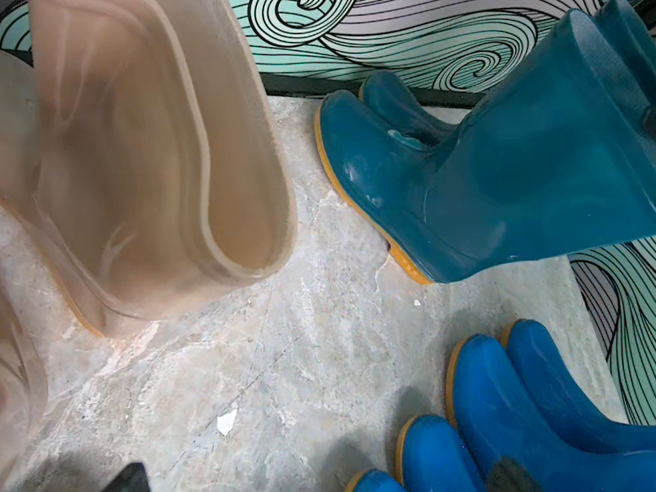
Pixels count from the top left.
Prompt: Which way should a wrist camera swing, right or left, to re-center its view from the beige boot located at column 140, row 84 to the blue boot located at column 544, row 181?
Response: right

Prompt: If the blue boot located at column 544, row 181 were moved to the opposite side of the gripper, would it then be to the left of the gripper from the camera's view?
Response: yes

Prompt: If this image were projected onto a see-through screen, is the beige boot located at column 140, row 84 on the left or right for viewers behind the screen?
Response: right

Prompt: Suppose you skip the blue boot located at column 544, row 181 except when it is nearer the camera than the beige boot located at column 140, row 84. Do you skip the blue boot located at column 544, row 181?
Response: yes

